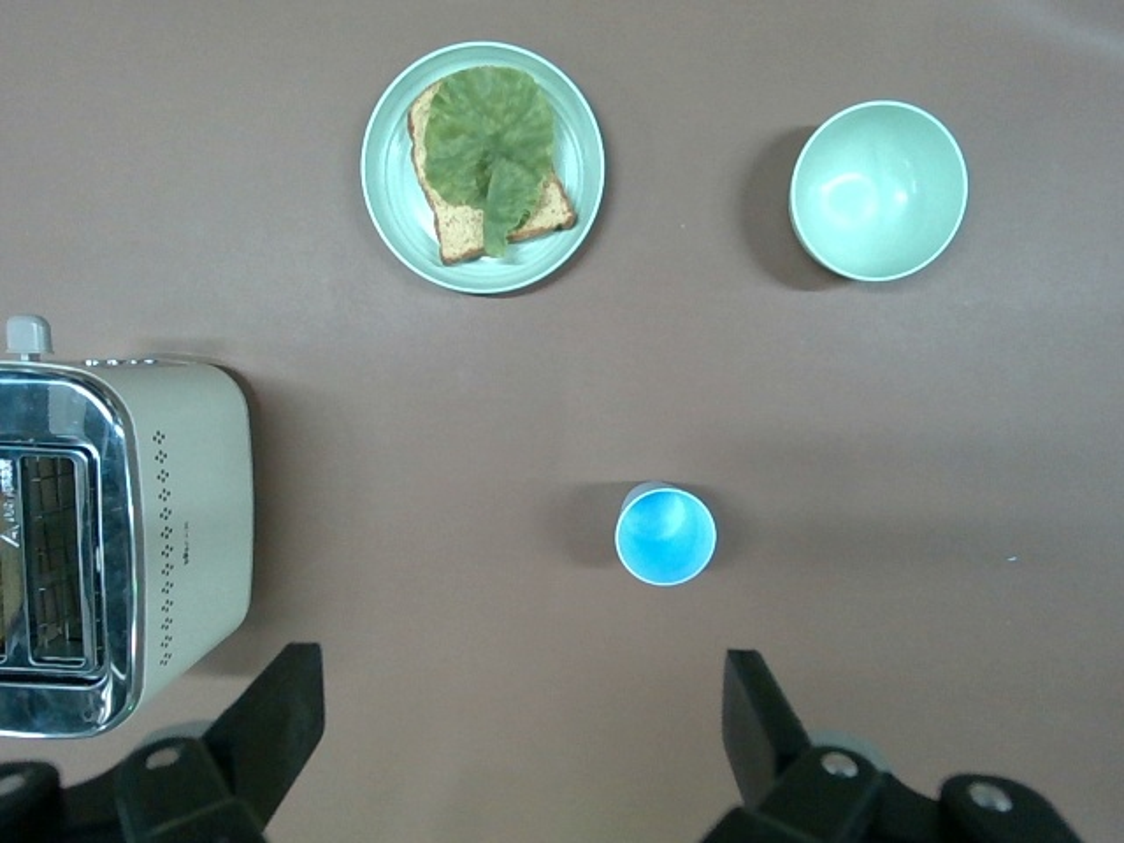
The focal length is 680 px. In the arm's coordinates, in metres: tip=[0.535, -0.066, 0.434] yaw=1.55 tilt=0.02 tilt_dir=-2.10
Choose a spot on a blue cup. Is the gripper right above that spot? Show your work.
Blue cup: pixel (664, 527)
Going straight down, the gripper lands at: (566, 460)
Error right in the image ≈ 0.084 m
Error up in the image ≈ -0.058 m
Image right, in the arm's axes = (cos(yaw), sin(yaw)) = (cos(1.55), sin(1.55)) = (0.021, 1.000)
Image up, in the arm's axes = (-sin(yaw), cos(yaw)) = (-1.000, 0.021)
Move = error right × image right + error up × image up = 0.084 × (0.021, 1.000) + (-0.058) × (-1.000, 0.021) = (0.060, 0.083) m
New position = tip + move = (0.535, -0.066) + (0.060, 0.083) = (0.595, 0.017) m
Distance to move = √(0.060² + 0.083²) = 0.102 m
Lined up (within 0.02 m)? 0.102 ≥ 0.02, so no
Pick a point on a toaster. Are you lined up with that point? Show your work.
Toaster: pixel (127, 473)
Going straight down, the gripper lands at: (566, 460)
Error right in the image ≈ -0.278 m
Error up in the image ≈ 0.018 m
Image right, in the arm's axes = (cos(yaw), sin(yaw)) = (cos(1.55), sin(1.55)) = (0.021, 1.000)
Image up, in the arm's axes = (-sin(yaw), cos(yaw)) = (-1.000, 0.021)
Move = error right × image right + error up × image up = -0.278 × (0.021, 1.000) + 0.018 × (-1.000, 0.021) = (-0.024, -0.278) m
New position = tip + move = (0.535, -0.066) + (-0.024, -0.278) = (0.511, -0.344) m
Distance to move = √((-0.024)² + (-0.278)²) = 0.279 m
Lined up (within 0.02 m)? 0.279 ≥ 0.02, so no
